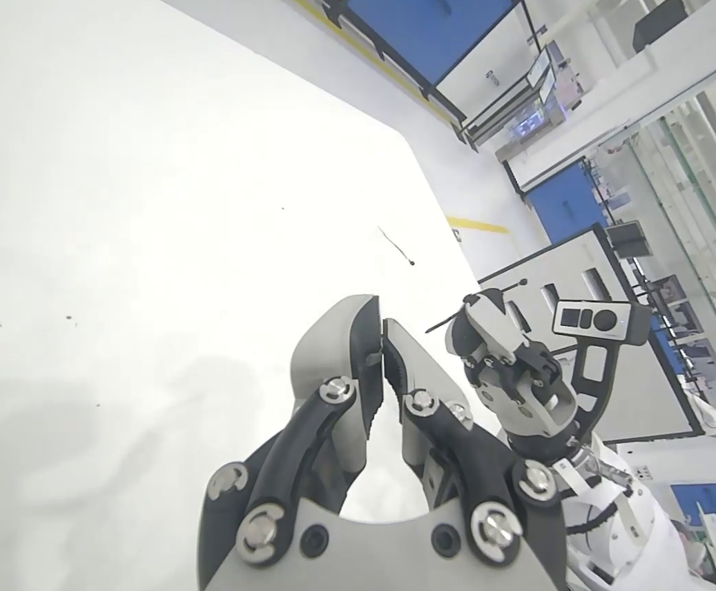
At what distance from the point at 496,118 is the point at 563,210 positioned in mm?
1240

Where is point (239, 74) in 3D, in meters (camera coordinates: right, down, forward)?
(-0.131, -0.245, 0.375)

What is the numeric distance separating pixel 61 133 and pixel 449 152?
10.556 feet

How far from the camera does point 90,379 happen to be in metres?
0.176

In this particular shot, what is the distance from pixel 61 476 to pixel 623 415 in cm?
105.7

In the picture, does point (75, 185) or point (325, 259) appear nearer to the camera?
point (75, 185)

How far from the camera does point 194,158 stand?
0.287 m

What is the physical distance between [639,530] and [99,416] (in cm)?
38.6

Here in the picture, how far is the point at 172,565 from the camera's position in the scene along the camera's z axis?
162 millimetres

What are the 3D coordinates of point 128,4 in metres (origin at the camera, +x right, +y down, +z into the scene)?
(-0.208, -0.263, 0.304)

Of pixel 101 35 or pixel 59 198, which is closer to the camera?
pixel 59 198

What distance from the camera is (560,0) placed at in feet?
9.583

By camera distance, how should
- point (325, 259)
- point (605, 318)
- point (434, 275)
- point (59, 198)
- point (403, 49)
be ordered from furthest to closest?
point (403, 49)
point (434, 275)
point (325, 259)
point (605, 318)
point (59, 198)

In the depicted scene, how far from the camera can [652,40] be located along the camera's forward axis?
260.8cm

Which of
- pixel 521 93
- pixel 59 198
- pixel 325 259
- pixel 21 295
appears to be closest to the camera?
pixel 21 295

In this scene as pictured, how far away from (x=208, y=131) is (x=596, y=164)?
4.342 meters

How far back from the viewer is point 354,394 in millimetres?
93

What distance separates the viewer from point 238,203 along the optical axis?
30.0 centimetres

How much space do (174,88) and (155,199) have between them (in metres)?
0.128

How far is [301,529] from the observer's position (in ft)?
0.193

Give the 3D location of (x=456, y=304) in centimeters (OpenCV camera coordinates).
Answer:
(17.1, 1.7, 53.9)

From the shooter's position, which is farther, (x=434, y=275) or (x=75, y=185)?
(x=434, y=275)

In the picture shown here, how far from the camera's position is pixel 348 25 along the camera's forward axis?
244.1 centimetres
